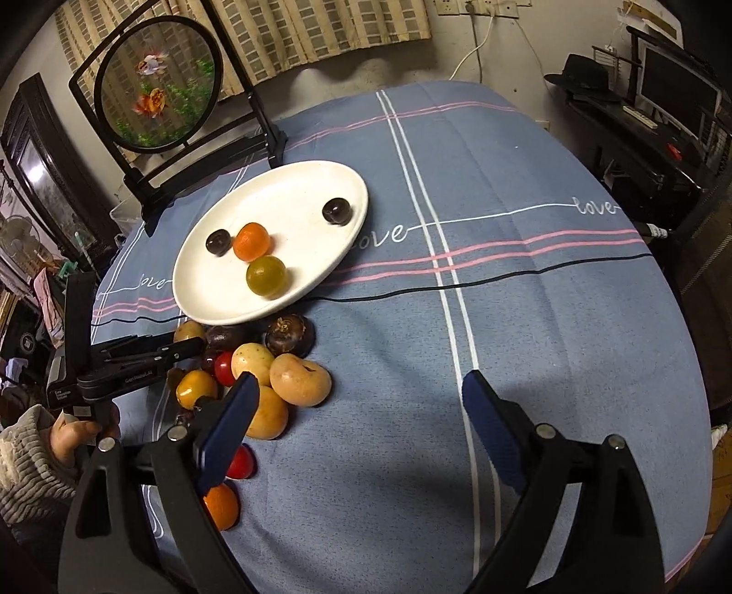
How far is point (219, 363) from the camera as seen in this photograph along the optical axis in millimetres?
218

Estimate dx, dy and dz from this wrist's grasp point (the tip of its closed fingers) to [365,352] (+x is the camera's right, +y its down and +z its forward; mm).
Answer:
(1, 5, 83)

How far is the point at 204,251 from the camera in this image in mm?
340

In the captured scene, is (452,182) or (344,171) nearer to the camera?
(452,182)

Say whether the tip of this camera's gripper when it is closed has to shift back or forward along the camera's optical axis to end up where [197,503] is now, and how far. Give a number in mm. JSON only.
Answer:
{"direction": "back", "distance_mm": 87}

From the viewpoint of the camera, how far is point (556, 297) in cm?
18.5

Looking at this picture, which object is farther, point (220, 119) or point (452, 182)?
point (220, 119)

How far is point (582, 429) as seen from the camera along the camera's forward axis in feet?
0.428

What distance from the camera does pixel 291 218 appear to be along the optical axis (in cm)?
33.2

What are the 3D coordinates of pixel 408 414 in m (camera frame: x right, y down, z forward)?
(0.031, 0.079, 0.177)

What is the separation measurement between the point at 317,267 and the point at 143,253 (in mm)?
436

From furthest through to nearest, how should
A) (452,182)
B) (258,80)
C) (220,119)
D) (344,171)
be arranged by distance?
(220,119) → (258,80) → (344,171) → (452,182)

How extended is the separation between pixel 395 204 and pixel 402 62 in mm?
945

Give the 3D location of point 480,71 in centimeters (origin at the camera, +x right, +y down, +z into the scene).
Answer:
(46.2, -89.0, 75.9)

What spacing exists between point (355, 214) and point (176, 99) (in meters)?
0.447

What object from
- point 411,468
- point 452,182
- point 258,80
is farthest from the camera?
point 258,80

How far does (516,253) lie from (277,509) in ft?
0.928

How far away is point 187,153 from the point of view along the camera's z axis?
433 millimetres

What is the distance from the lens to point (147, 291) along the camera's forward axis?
0.348 metres

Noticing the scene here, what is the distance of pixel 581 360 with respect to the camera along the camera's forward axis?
154 millimetres

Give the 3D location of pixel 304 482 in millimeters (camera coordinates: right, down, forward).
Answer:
(-41, 131, 167)

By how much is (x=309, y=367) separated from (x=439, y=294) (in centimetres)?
11.6

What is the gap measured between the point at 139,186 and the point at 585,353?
2.605ft

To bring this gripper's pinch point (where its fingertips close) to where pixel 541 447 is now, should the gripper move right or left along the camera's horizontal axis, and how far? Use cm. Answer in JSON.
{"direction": "right", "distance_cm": 5.1}

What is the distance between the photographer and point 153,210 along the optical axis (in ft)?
1.629

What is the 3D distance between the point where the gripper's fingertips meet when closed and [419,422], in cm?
7.3

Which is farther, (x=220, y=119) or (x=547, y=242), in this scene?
(x=220, y=119)
